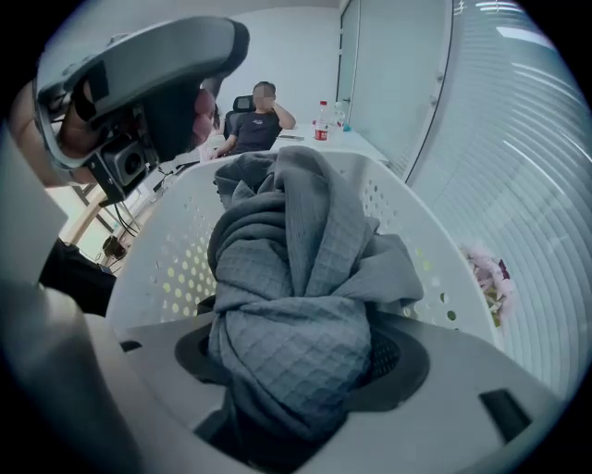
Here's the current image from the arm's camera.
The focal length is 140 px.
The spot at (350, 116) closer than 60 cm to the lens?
No.
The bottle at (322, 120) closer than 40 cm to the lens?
No.
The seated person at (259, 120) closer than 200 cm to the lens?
Yes.
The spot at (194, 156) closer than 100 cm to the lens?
No.
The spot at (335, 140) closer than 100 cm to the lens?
Yes.
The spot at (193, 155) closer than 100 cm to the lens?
No.
